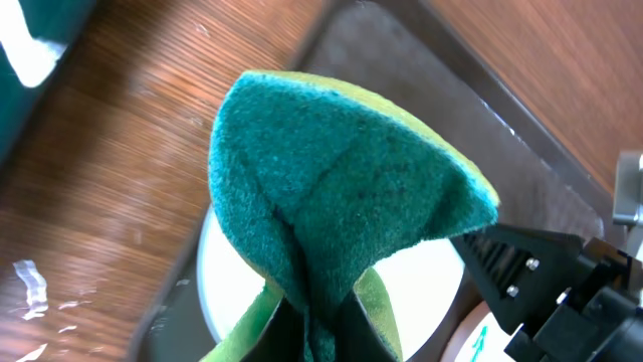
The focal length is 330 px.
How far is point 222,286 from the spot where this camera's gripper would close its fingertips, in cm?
11.7

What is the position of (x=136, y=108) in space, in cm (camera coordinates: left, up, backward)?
(9.7, 3.9, -16.9)

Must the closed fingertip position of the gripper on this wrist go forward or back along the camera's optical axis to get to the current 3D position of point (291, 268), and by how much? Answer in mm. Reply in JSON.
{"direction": "back", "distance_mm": 17}

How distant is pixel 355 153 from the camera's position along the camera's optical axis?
0.07 metres

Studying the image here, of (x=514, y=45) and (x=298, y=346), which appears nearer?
(x=298, y=346)

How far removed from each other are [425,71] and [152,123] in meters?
0.18

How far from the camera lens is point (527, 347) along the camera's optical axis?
0.570 feet

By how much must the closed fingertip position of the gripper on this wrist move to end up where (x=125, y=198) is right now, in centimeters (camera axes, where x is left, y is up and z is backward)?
(10.3, 2.5, -7.5)

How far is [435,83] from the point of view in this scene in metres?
0.24

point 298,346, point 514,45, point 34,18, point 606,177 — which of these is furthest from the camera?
point 606,177

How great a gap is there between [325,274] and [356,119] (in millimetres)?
38

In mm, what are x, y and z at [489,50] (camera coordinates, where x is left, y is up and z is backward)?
(-136, 107, -263)

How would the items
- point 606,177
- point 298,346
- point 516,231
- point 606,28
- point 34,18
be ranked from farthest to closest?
point 606,177, point 606,28, point 516,231, point 34,18, point 298,346

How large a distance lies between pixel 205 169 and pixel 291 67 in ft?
0.26

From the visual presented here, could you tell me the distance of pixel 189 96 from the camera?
0.18 m

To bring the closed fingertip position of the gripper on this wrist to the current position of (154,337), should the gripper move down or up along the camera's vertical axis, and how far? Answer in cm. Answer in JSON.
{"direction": "down", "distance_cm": 5.4}

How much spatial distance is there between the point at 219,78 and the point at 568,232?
354 millimetres

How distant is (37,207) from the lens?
0.16 meters

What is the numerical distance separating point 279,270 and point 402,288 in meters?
0.19

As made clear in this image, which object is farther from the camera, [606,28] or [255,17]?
[606,28]

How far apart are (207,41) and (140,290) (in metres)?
0.14

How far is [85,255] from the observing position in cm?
16.6

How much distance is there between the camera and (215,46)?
7.13 inches

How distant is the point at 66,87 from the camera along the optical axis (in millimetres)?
156

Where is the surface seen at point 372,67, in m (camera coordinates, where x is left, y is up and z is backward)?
(-0.034, 0.077, -0.219)

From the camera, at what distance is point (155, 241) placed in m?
0.18

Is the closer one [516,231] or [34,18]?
[34,18]
